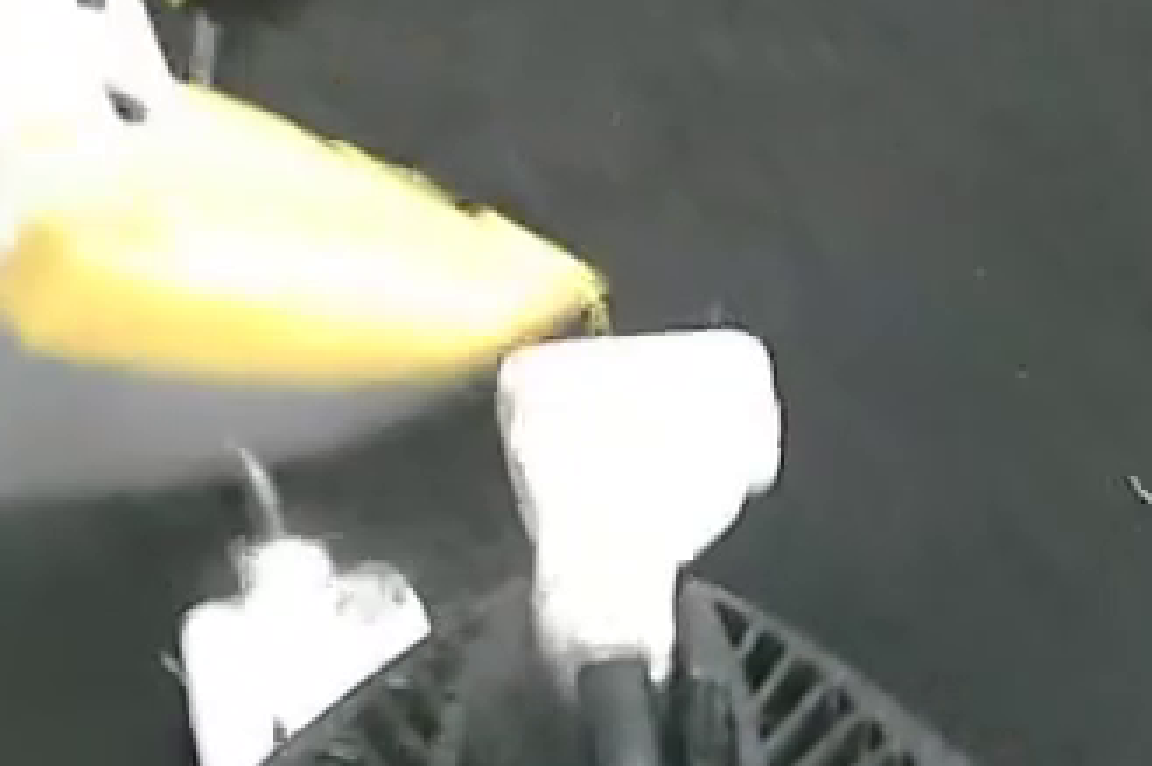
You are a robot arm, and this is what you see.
The white plug at [646, 438] is approximately 0.02 meters in width.
End to end, the white plug at [646, 438] spans about 0.03 meters.
